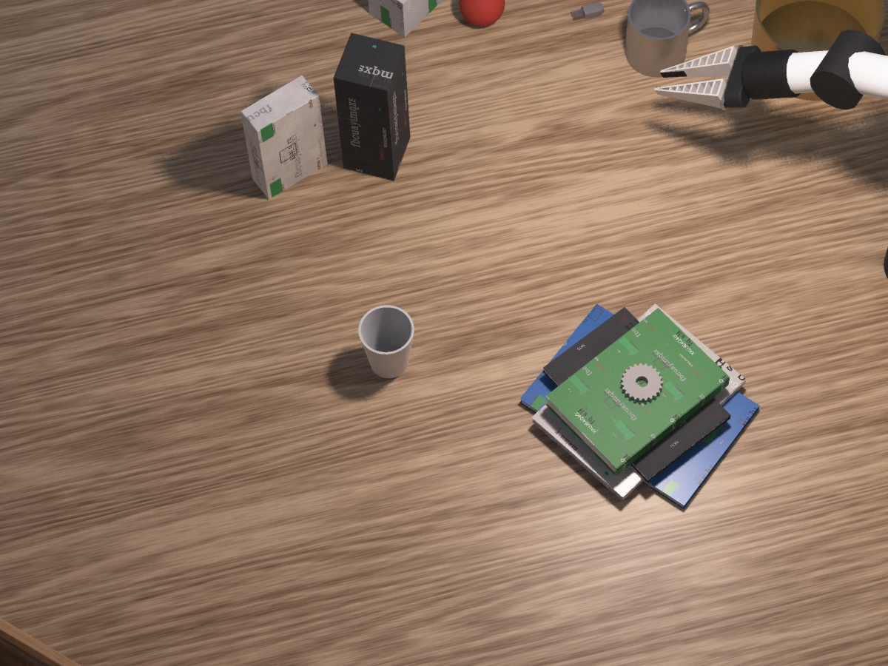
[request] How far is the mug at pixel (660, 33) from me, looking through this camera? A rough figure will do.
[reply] 3.1 meters
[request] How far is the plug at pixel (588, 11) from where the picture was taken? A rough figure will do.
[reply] 3.1 meters
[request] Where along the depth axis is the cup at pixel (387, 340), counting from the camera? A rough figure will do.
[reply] 2.9 meters
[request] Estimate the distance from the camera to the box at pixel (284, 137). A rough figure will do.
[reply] 2.9 meters
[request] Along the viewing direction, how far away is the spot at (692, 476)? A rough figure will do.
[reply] 2.8 meters
